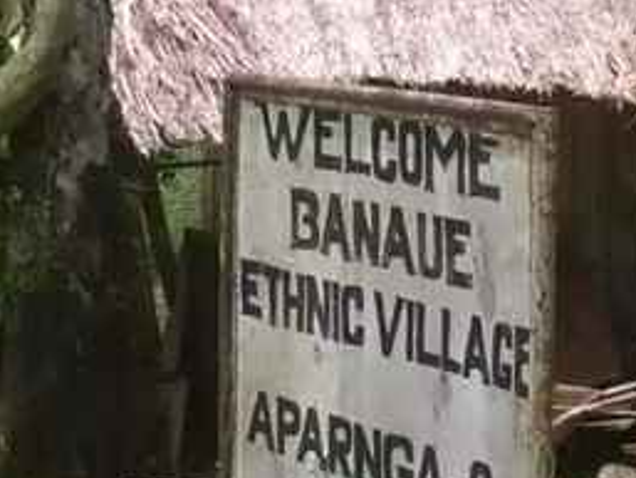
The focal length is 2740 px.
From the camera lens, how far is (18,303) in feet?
21.6

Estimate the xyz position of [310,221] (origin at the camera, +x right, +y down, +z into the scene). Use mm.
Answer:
(-10, -24, 3843)

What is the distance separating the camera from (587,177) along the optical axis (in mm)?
12533

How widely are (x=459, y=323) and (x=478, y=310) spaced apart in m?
0.05

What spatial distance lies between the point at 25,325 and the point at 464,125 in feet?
10.9

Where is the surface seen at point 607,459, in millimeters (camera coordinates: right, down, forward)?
(1296, 990, 12251)

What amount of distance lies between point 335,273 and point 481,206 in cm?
42

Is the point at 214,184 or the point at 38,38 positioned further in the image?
the point at 214,184

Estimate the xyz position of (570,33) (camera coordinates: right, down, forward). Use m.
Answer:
(1.05, -0.86, 11.42)

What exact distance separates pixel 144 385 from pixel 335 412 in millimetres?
3104

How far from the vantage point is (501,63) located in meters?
11.1

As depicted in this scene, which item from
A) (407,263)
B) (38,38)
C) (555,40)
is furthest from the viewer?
(555,40)

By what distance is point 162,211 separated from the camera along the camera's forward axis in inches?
484

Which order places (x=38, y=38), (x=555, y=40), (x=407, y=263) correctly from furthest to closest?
(x=555, y=40)
(x=38, y=38)
(x=407, y=263)

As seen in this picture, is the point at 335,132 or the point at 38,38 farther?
the point at 38,38

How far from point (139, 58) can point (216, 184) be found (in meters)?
1.71

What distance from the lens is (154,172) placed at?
11.3 meters

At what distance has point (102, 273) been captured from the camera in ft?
21.8

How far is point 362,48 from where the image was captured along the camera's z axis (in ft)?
36.0

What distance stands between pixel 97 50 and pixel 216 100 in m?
3.65

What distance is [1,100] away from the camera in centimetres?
635

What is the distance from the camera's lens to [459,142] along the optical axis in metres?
3.45

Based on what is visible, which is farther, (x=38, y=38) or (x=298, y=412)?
(x=38, y=38)
